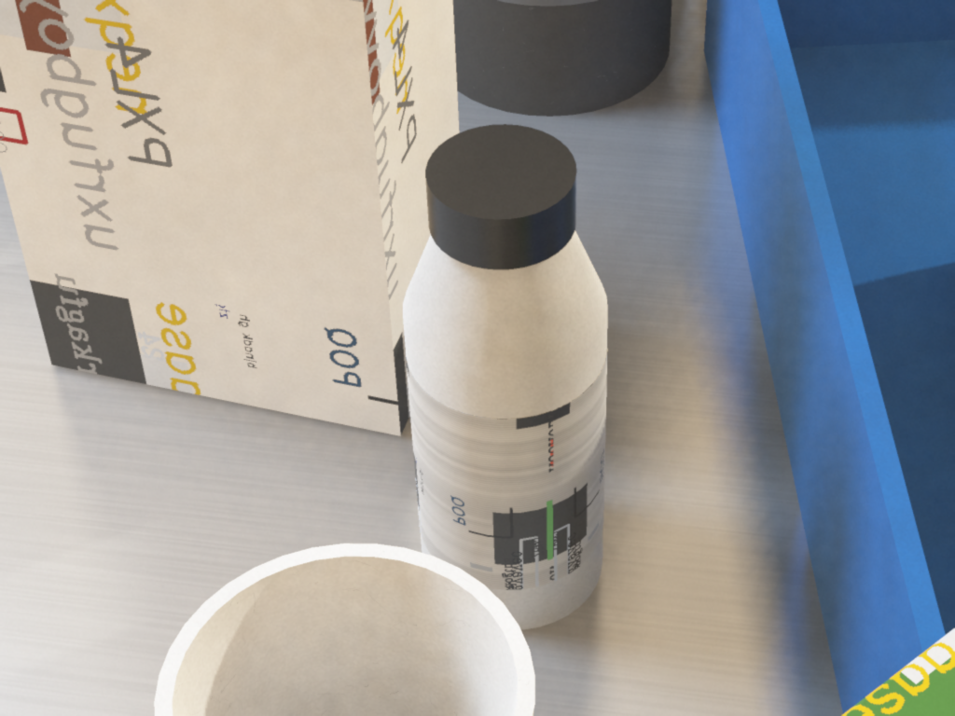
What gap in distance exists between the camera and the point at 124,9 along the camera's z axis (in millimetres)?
425

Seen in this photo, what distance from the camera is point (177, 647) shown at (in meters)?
0.34

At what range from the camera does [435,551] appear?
44.4cm

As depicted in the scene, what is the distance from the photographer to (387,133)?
0.44m

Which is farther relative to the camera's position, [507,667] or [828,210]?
[828,210]

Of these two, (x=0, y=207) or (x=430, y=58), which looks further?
(x=0, y=207)

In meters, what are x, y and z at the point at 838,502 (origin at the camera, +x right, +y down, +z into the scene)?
(0.079, 0.032, 0.423)

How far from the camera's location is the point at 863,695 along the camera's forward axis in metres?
0.41

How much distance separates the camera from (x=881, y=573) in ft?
1.25

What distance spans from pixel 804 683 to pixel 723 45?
21.1cm

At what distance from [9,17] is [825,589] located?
22.7 cm

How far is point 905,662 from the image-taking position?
1.198 feet

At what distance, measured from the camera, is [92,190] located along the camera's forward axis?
467mm

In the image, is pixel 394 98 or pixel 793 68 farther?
pixel 793 68

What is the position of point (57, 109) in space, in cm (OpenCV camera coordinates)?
(-9.8, -5.8, 45.2)

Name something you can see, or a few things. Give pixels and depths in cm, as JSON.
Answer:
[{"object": "bottle", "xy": [508, 373], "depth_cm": 39.2}]

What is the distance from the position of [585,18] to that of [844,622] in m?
0.22

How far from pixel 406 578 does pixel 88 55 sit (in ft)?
0.51
